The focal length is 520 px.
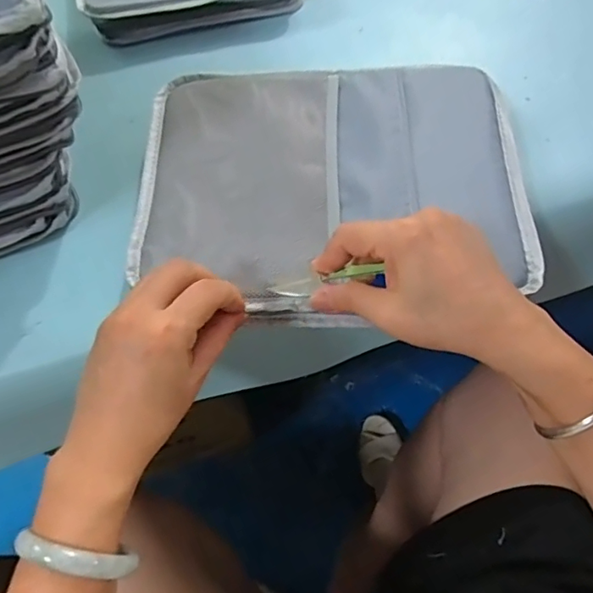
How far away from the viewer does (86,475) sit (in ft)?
0.912

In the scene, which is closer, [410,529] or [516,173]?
[516,173]

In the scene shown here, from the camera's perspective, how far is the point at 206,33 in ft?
1.728

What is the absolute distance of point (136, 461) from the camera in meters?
0.290

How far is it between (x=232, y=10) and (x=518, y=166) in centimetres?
32.1

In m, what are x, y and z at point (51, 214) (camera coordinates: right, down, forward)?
(-0.192, -0.064, 0.407)

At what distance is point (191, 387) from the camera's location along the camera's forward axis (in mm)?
311

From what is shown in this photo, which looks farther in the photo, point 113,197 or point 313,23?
point 313,23

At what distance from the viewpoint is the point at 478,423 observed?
0.592 meters

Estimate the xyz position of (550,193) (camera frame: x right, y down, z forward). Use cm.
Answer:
(40.8, -16.6, 83.7)

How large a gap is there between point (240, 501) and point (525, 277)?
0.743 m

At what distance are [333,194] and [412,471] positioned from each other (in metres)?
0.427

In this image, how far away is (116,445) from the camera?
28.2 cm

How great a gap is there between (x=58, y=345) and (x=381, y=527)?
1.697ft

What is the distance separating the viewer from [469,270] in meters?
0.286

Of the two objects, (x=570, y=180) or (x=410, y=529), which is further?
(x=570, y=180)

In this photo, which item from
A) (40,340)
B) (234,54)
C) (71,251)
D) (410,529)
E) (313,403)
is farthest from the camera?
(313,403)

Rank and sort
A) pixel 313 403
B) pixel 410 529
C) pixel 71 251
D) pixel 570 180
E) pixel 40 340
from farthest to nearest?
pixel 313 403
pixel 570 180
pixel 410 529
pixel 71 251
pixel 40 340

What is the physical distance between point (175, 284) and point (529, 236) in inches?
9.82

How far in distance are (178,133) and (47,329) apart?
7.20 inches

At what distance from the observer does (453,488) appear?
1.834 feet

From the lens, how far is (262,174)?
0.400 meters

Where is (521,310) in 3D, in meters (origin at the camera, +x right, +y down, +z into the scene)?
(0.124, 0.008, 0.286)
